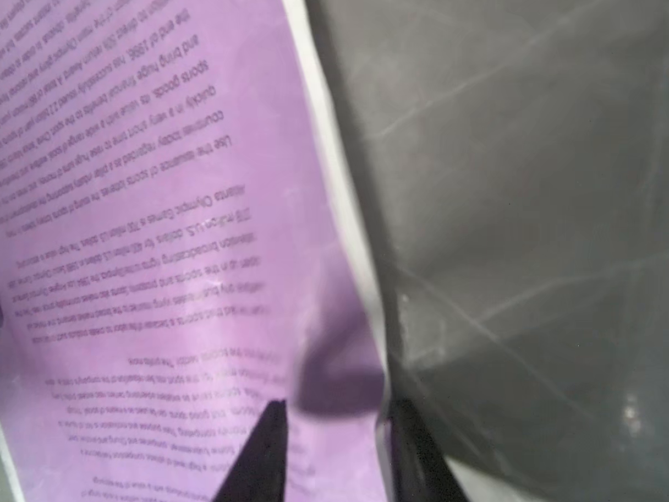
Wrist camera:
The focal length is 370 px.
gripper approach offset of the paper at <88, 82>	5.5 centimeters
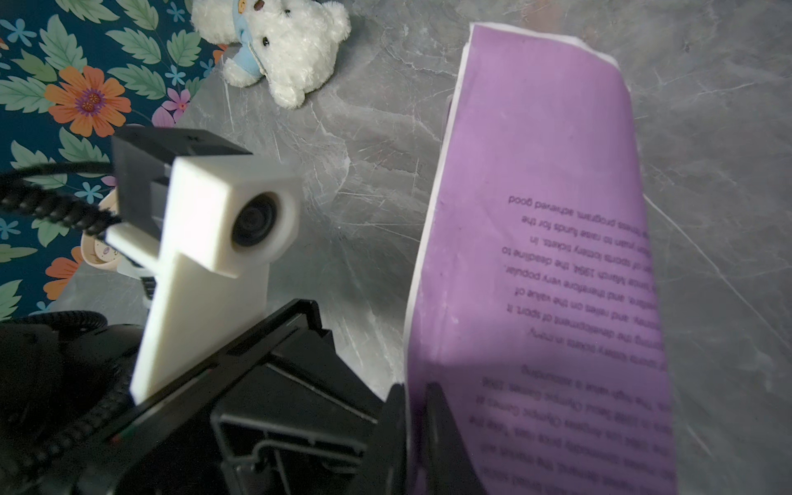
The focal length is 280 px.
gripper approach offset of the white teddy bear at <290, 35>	37.6 centimeters
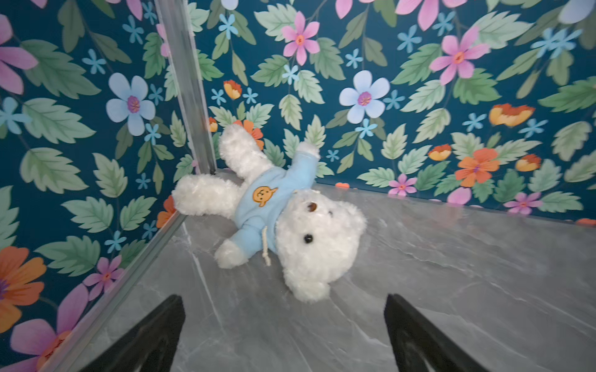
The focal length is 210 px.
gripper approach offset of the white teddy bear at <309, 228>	15.3 centimeters
